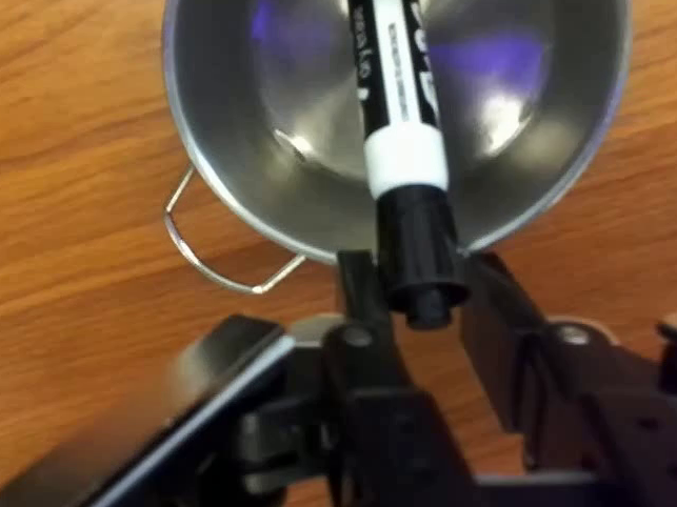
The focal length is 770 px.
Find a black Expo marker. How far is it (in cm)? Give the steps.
Position in the image: (396, 92)
Opposite edges: (361, 105), (435, 94)
Size in the image = √((435 - 361)² + (105 - 94)²) = 75 px
Physical size ≈ 1.6 cm
Depth = focal length × physical size / size in the image = 770 × 1.6 / 75 = 16.4 cm
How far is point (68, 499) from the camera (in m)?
0.088
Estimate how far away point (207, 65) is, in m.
0.188
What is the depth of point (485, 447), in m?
0.251
